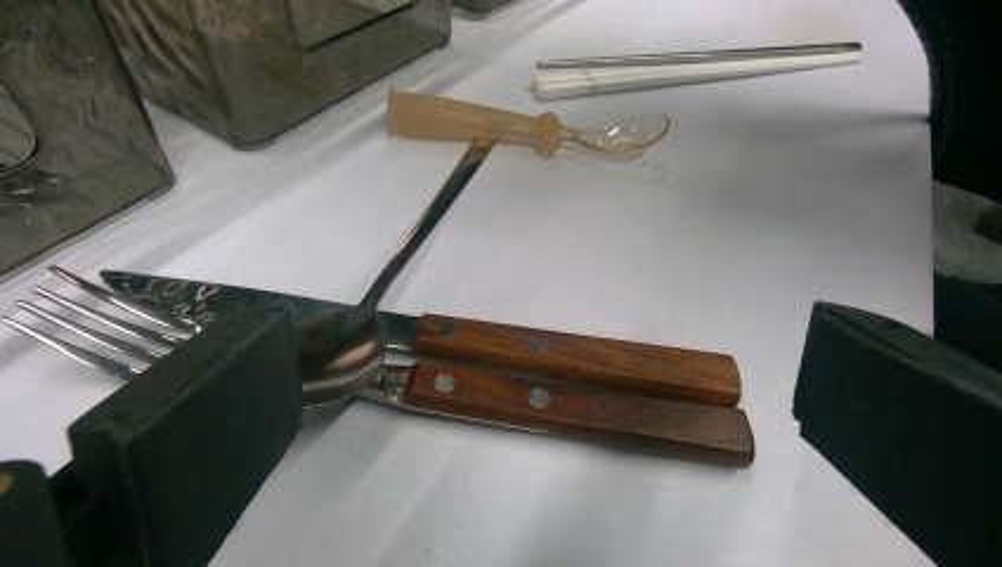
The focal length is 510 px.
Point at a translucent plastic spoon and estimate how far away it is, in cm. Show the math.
Pixel: (426, 116)
Opposite edges: (389, 115), (657, 139)
Span in pixels = sqrt((657 - 389)**2 + (139 - 115)**2) = 269 px
True span ~ 13.2 cm
Depth = focal length * true span / span in pixels = 510 * 13.2 / 269 = 25.0 cm
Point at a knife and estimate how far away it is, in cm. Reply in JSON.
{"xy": [658, 372], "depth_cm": 15.0}
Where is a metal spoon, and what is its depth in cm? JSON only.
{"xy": [343, 343], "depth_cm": 13.4}
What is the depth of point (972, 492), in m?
0.060
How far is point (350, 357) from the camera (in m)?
0.133
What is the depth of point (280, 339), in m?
0.080
